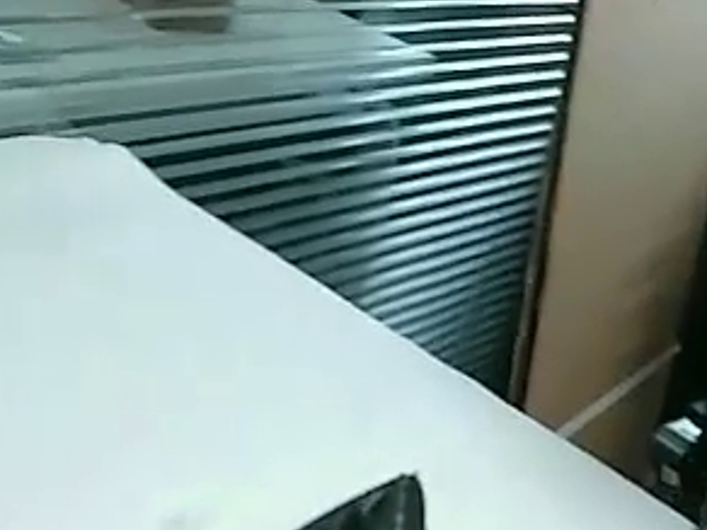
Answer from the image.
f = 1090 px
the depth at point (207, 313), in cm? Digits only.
63.7

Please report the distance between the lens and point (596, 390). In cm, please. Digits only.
129.7

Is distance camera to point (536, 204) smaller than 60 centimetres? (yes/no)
no

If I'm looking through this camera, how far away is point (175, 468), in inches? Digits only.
20.2

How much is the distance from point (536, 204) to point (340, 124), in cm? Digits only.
30.6

